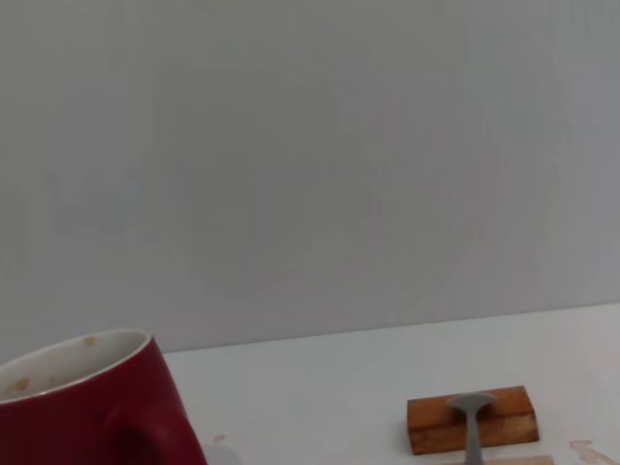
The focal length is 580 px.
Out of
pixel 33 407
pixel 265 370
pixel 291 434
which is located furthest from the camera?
pixel 265 370

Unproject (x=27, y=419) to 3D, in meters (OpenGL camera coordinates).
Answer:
(-0.111, -0.072, -0.227)

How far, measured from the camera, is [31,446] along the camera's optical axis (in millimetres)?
228

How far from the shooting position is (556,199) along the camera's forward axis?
45.7 cm

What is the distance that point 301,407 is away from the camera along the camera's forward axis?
0.392m

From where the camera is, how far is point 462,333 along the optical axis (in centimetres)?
46.1

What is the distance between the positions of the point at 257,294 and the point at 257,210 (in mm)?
75

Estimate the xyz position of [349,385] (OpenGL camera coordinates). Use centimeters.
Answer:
(2.3, -10.5, -40.9)

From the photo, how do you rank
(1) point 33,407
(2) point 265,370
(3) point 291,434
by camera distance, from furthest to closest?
1. (2) point 265,370
2. (3) point 291,434
3. (1) point 33,407

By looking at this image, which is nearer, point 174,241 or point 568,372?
point 568,372

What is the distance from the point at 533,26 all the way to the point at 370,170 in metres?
0.155

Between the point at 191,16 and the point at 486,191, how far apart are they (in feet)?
0.863

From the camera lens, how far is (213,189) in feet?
1.585

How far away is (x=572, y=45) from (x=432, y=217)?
0.159 m

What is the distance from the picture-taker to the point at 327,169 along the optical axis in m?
0.468

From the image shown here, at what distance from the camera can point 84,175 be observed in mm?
492

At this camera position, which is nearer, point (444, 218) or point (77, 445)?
point (77, 445)

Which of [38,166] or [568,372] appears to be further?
[38,166]

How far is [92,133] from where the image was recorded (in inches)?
18.93

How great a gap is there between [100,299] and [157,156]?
143 mm

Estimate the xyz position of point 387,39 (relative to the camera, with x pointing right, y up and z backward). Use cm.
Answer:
(5.2, 14.5, -43.7)

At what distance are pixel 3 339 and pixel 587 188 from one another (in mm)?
524

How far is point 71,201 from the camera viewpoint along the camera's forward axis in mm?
500
